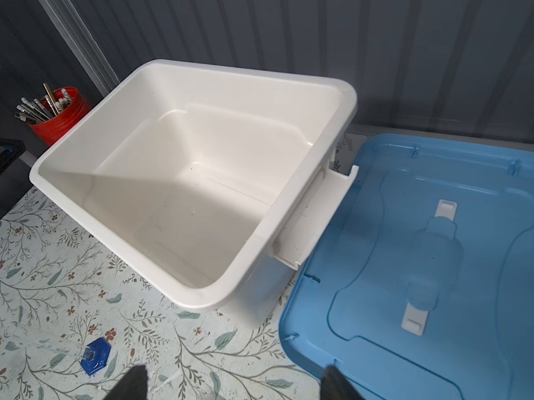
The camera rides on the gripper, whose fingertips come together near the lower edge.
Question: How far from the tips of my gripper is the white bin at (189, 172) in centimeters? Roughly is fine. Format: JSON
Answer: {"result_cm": 45}

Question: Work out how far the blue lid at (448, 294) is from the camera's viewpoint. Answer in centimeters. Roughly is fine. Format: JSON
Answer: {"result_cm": 28}

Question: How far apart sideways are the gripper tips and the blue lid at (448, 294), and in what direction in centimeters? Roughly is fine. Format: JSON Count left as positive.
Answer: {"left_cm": -23}

